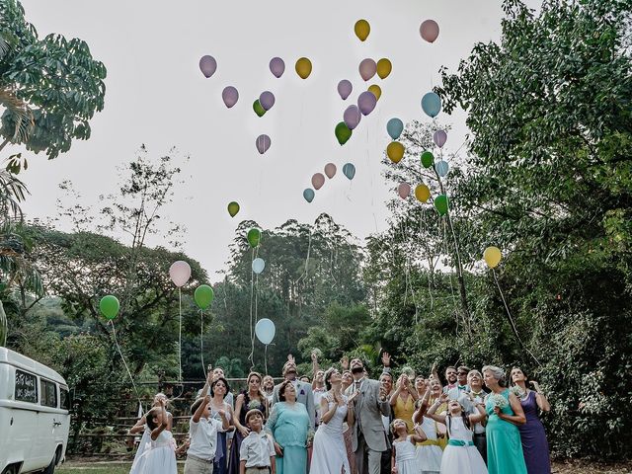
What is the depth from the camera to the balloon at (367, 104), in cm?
760.9
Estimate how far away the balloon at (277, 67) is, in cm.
784.4
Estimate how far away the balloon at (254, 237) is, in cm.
873.4
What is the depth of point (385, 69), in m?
7.586
